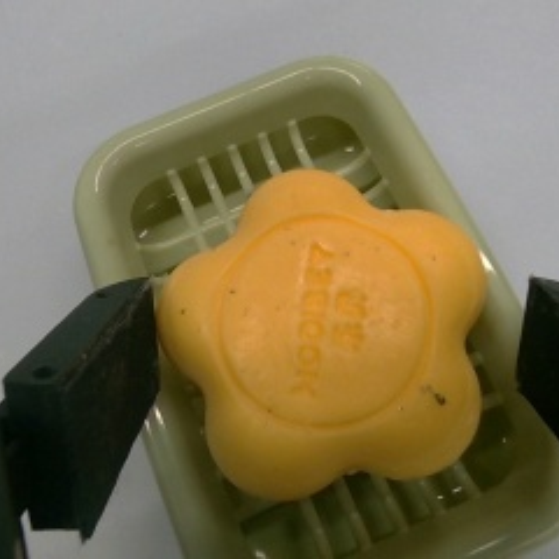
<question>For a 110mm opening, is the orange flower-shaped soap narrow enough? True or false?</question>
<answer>True.</answer>
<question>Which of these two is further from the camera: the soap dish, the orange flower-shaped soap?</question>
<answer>The soap dish.</answer>
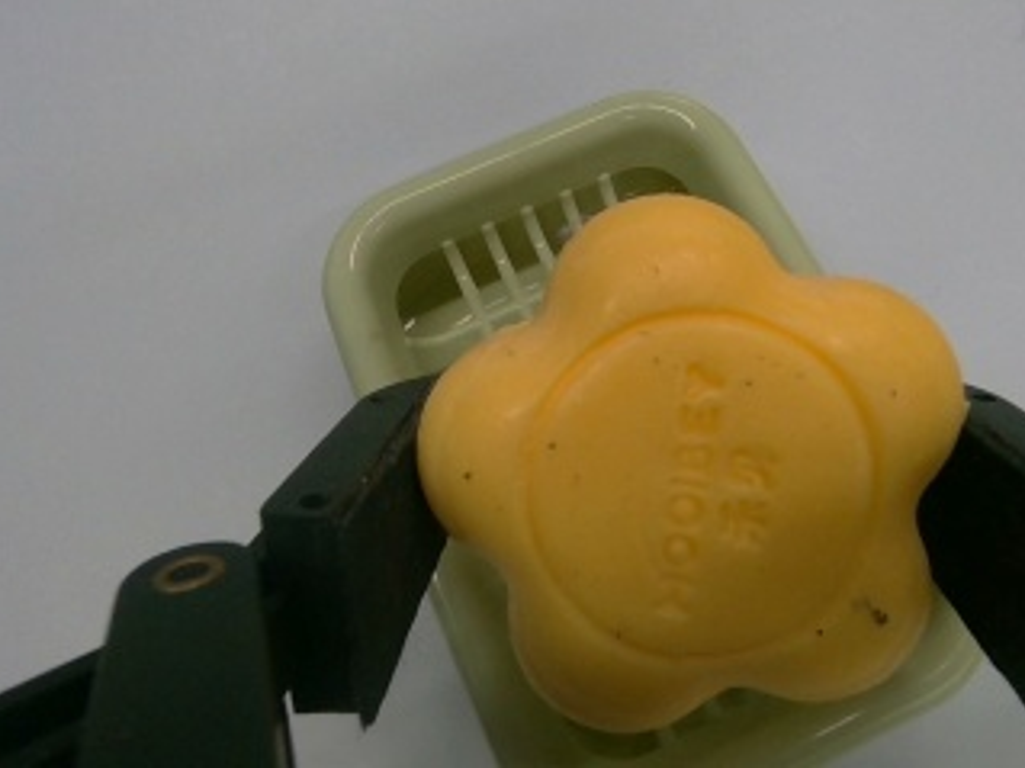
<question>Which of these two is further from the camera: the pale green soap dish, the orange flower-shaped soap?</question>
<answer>The pale green soap dish.</answer>
